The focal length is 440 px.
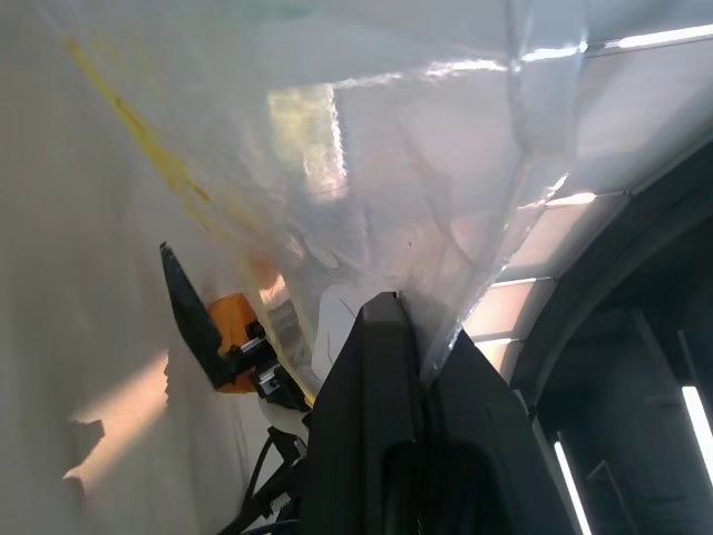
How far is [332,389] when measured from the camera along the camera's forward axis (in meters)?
0.07

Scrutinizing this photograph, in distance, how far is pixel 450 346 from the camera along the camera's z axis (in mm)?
70

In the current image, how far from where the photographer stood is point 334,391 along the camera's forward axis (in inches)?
2.74
